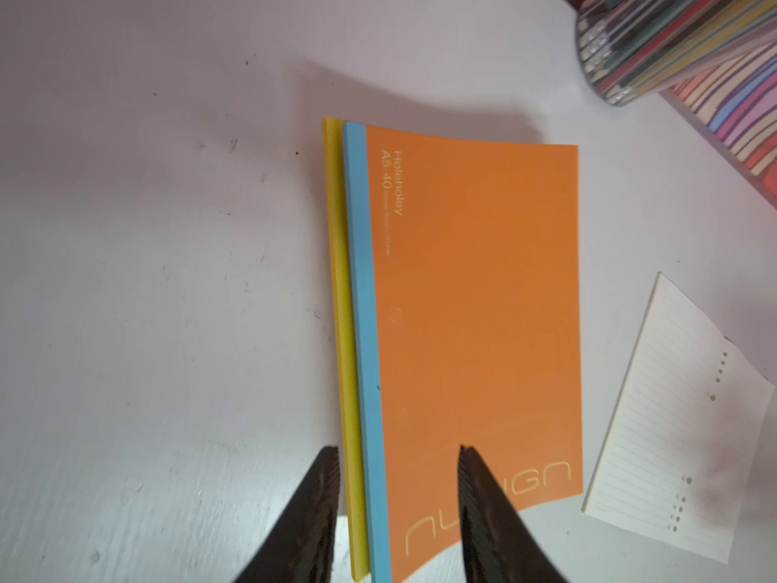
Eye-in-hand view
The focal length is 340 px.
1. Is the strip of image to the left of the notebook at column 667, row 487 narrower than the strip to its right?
No
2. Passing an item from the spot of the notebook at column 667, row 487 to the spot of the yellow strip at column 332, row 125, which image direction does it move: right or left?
Left
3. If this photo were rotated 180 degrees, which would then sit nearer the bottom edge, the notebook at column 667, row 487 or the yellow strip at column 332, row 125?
The yellow strip
